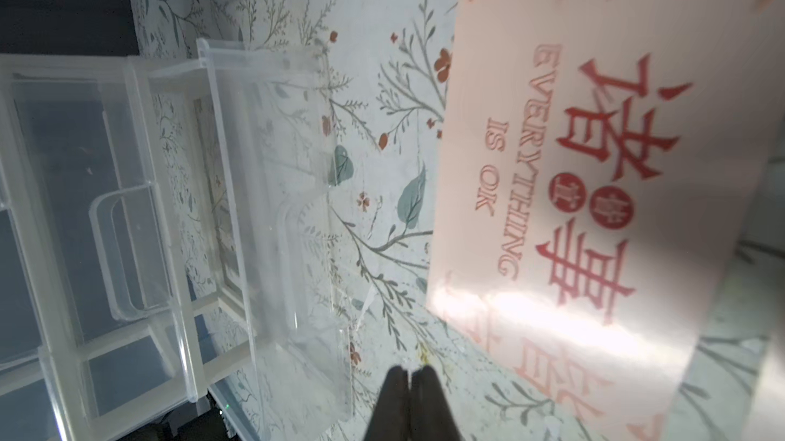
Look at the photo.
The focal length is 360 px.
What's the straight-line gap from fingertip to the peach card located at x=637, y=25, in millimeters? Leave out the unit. 106
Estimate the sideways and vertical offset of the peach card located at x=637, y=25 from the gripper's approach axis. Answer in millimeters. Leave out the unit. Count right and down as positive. (58, -79)
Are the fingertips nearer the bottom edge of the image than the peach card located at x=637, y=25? yes
